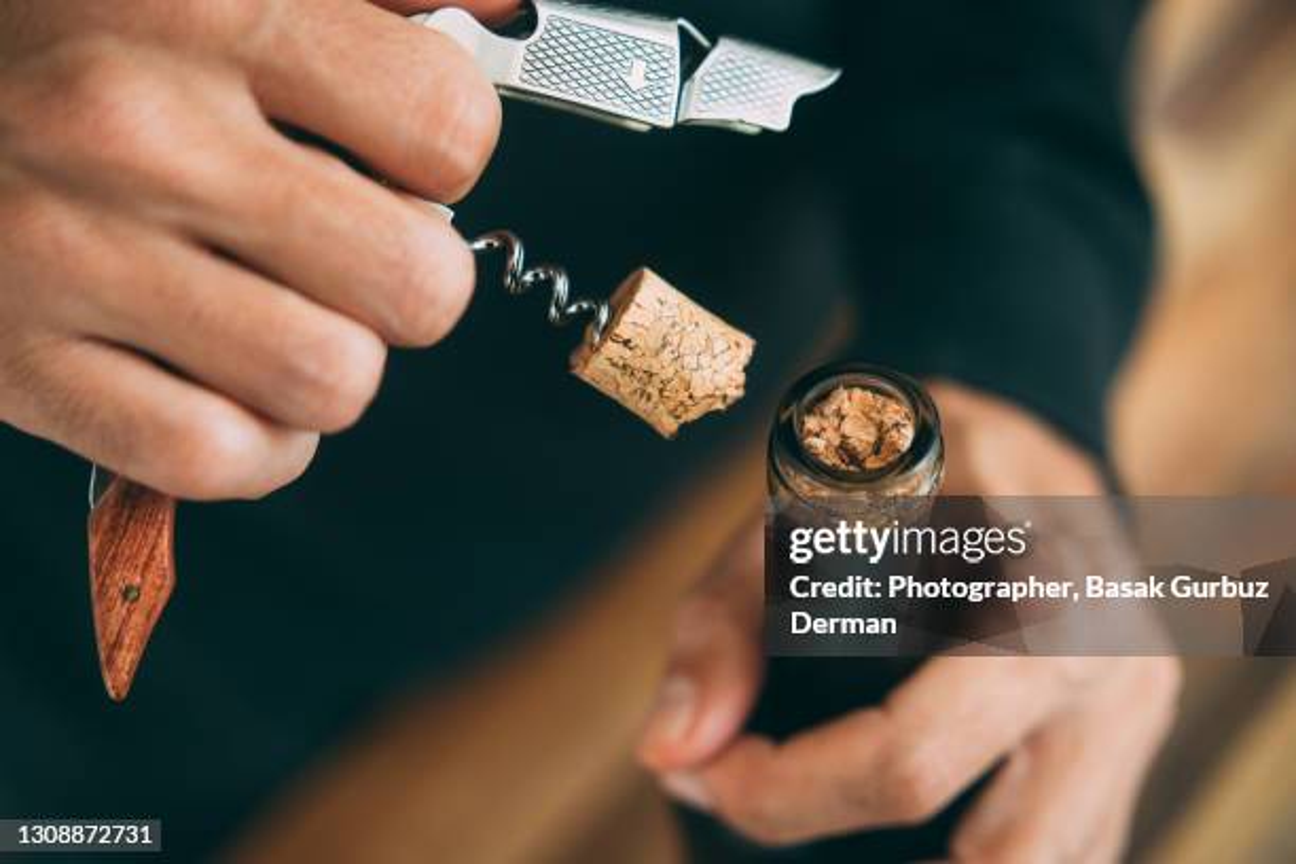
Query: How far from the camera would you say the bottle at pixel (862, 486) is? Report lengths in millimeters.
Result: 293 mm
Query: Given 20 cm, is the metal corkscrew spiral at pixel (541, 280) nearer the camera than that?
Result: Nope
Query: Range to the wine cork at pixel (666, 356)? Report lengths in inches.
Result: 12 in
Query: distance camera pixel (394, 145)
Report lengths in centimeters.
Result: 28 cm
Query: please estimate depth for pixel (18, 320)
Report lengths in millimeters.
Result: 289 mm
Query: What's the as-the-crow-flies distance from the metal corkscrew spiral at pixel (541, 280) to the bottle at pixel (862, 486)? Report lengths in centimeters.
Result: 7 cm
